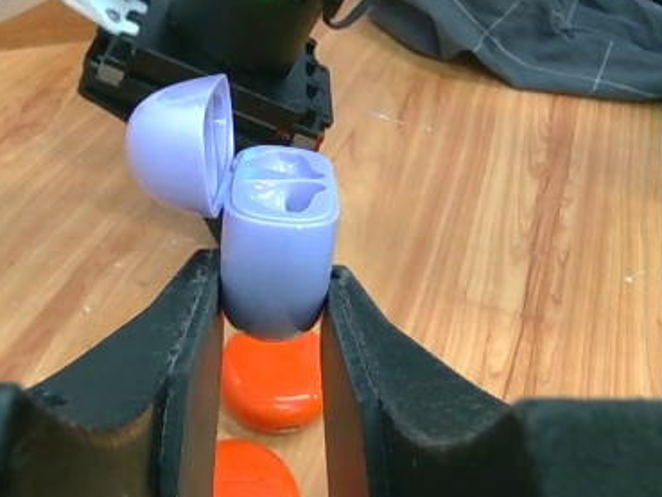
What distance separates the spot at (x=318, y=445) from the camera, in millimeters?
289 mm.
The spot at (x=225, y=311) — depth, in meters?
It's roughly 0.125 m from the lens.
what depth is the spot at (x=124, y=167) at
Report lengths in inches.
Around 15.1 in.
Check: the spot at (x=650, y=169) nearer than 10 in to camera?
No
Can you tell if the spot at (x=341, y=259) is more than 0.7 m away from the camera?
No
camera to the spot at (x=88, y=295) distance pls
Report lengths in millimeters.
Roughly 322 mm from the viewpoint.
